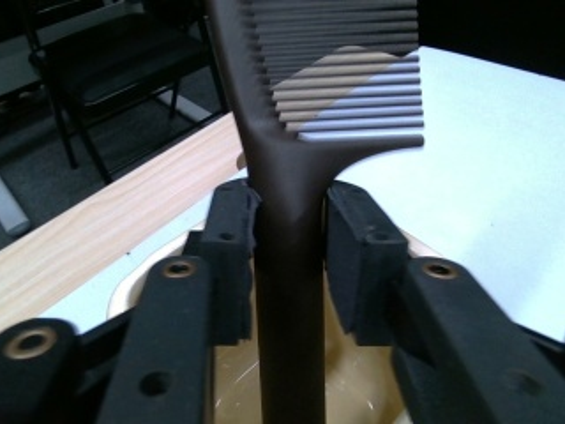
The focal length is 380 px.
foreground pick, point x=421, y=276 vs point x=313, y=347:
point x=421, y=276
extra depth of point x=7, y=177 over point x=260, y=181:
48.7 inches
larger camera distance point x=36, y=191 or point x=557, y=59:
point x=36, y=191
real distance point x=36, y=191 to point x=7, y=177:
6.6 inches
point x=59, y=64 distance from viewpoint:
38.0 inches
